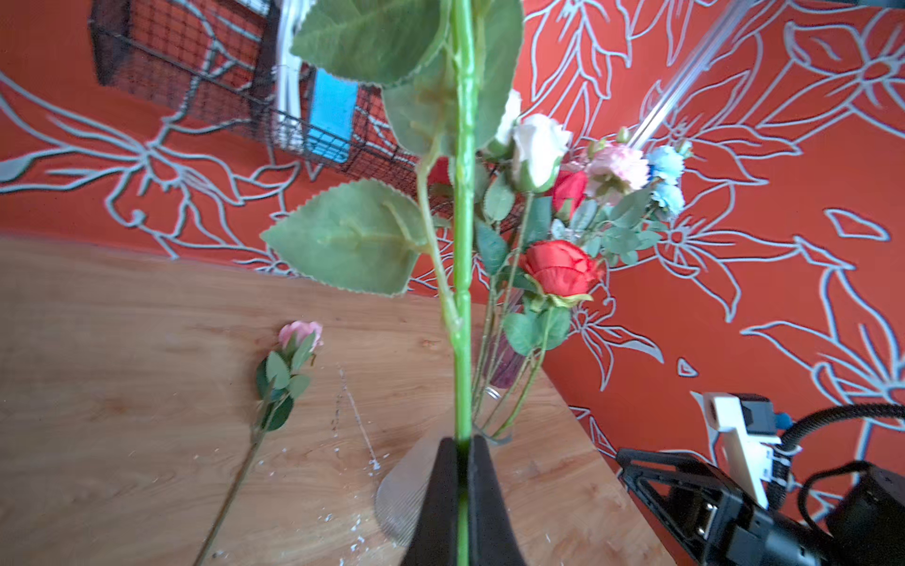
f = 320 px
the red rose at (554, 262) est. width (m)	0.070
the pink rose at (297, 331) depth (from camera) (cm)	48.2
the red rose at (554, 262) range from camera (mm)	314
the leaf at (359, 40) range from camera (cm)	8.1
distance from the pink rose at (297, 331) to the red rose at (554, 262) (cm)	39.2
